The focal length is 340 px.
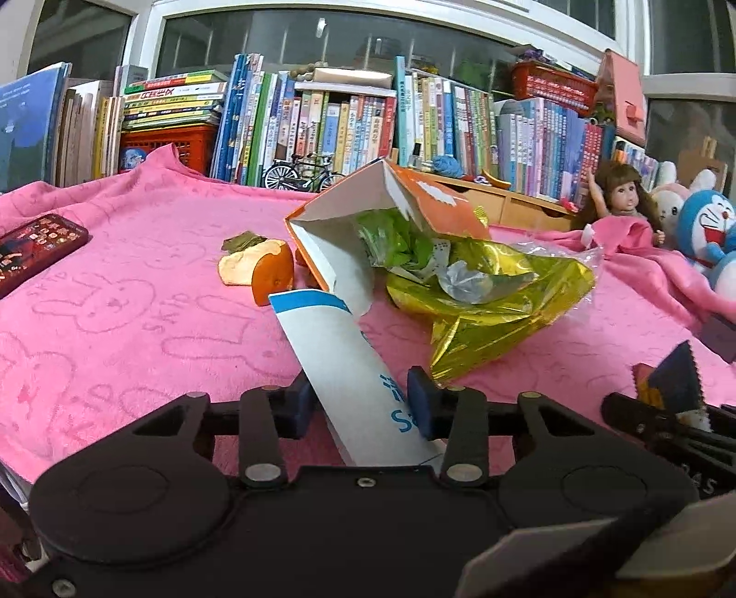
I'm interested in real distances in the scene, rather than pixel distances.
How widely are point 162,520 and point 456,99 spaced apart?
790 millimetres

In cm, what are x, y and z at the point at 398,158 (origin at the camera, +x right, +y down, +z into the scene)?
(6.8, -27.3, 67.5)

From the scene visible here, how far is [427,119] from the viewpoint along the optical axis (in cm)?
65.9

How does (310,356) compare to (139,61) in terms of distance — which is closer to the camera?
(310,356)

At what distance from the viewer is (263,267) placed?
0.729 feet

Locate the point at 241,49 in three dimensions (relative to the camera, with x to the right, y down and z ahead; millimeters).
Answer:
(-363, -704, 774)

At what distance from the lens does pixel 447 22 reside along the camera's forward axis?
0.66 metres

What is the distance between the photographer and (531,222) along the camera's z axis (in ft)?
2.23

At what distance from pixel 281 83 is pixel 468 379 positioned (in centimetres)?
65.3

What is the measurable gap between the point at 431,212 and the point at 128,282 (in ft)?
0.79

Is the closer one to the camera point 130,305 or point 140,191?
point 130,305

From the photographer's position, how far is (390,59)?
0.80 m

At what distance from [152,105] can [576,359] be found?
32.22 inches

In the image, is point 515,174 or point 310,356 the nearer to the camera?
point 310,356

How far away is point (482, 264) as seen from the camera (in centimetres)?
24.2

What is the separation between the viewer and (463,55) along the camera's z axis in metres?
0.78

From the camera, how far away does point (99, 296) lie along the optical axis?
20.8 cm

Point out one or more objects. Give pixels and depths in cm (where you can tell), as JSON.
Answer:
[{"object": "torn orange box", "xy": [414, 203], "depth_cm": 18.4}, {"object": "phone", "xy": [37, 249]}, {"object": "gold foil bag", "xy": [488, 299], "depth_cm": 21.2}]
